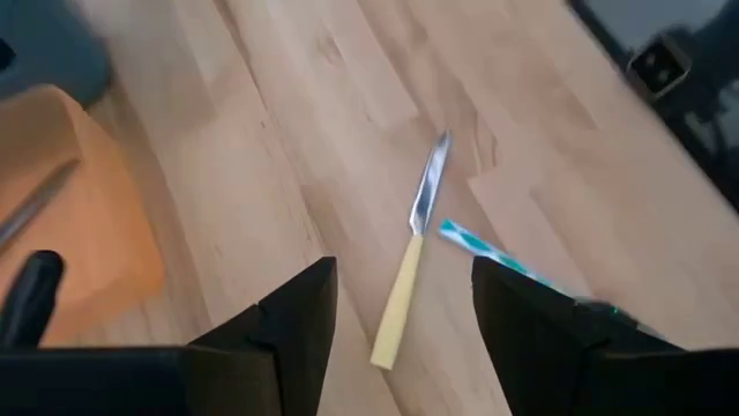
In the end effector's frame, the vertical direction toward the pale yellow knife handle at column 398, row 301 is down.
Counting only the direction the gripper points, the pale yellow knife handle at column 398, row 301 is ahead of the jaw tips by 17 cm.
